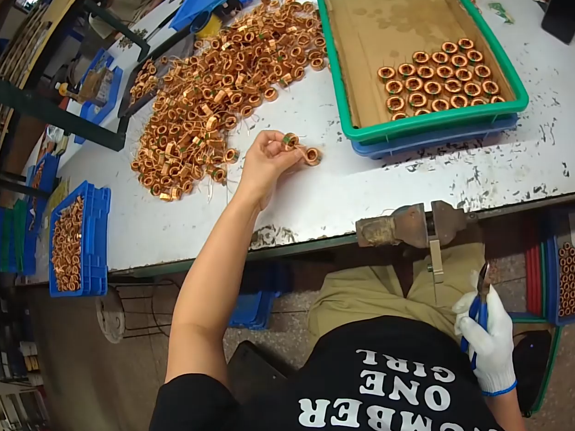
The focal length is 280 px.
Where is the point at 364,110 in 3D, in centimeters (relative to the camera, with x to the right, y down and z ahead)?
(10.2, -14.7, 36.3)

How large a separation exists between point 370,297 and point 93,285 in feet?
2.441

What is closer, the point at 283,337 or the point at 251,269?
the point at 251,269

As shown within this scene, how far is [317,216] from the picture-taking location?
1.445ft

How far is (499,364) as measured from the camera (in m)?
0.231

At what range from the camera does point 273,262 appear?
1098 mm

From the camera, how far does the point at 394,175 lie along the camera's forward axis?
1.314ft

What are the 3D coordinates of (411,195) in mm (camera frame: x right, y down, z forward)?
(179, -30, 382)

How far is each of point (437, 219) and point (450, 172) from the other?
12.8cm

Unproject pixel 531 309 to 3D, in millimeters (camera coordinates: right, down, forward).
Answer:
(894, 356, 720)

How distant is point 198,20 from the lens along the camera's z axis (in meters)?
0.663

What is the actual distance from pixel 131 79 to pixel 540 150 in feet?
3.950

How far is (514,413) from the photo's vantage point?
0.221 meters

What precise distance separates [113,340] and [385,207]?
1.432m

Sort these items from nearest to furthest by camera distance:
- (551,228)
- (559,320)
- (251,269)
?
(559,320), (551,228), (251,269)

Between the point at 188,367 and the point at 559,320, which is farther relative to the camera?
the point at 559,320

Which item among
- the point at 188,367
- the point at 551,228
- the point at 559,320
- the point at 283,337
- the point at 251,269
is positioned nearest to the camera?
the point at 188,367

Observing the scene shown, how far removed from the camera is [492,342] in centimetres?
23.9

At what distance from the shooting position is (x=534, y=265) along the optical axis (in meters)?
0.707

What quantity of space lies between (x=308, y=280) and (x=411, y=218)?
0.930 m

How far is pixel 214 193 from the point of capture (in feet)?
1.804

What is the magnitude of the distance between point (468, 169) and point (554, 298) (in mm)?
637
